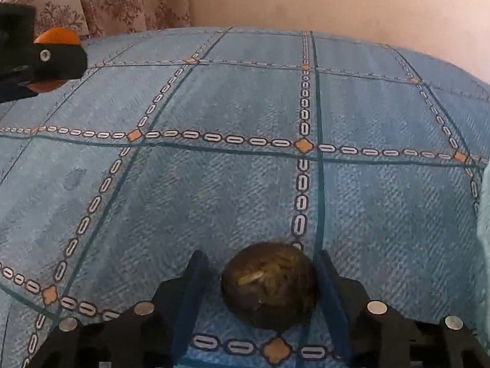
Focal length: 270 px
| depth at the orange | 3.7 in |
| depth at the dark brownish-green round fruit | 3.8 in |
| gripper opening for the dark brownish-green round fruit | 1.6 in |
